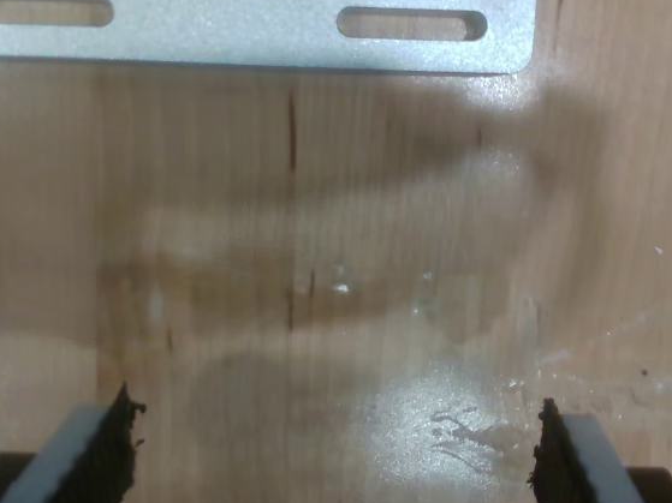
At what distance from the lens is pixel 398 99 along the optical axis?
0.16m

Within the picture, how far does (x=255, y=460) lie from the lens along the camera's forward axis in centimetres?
17.4

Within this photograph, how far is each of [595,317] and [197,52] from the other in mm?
108

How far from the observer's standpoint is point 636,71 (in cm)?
16.2

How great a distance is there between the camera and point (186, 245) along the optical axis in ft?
0.53

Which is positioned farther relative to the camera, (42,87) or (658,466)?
(658,466)

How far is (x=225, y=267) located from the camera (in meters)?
0.16

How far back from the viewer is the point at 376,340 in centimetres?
17.0

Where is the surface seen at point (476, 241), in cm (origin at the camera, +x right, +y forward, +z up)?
(3.2, 16.7, 0.2)

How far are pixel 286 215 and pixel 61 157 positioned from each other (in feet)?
0.16

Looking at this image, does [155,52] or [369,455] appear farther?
[369,455]

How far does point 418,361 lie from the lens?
0.563ft

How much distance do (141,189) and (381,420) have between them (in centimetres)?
7.7

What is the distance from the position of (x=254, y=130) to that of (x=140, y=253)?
1.47 inches

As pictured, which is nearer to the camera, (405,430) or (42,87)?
(42,87)

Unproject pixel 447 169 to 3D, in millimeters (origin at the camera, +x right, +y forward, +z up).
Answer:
(25, 163, 18)

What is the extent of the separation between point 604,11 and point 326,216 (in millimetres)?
75

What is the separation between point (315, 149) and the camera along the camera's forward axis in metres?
0.16

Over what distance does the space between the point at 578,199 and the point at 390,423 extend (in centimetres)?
6.8

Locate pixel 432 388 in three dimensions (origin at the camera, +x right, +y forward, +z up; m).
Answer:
(0.023, 0.173, -0.032)

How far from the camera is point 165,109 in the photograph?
0.16 metres
